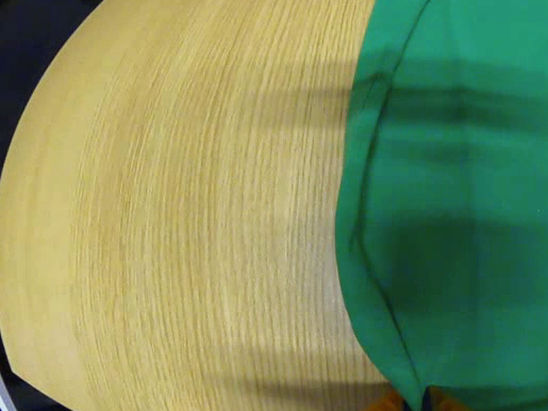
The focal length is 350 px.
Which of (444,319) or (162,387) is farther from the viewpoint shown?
(162,387)

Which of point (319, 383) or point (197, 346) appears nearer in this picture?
point (319, 383)

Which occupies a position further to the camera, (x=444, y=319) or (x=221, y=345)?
(x=221, y=345)

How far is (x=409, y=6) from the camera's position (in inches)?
6.35

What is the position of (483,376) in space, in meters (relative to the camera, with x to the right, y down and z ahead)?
(0.086, 0.086, 0.110)

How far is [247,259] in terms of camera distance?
0.16m

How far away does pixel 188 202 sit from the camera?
185 millimetres

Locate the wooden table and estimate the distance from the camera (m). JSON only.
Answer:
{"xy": [171, 188], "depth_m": 0.193}

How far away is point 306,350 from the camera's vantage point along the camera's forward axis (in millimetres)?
143

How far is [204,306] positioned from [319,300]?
0.203 ft

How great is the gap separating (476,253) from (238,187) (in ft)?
0.39

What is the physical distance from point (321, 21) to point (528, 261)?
7.83 inches

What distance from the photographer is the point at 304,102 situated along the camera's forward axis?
0.17 meters

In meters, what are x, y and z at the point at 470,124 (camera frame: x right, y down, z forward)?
(0.085, -0.046, 0.134)

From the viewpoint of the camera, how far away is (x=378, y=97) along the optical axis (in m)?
0.15

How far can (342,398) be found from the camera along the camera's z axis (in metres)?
0.13

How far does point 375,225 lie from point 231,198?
0.245 feet

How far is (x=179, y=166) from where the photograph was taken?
19.5 cm
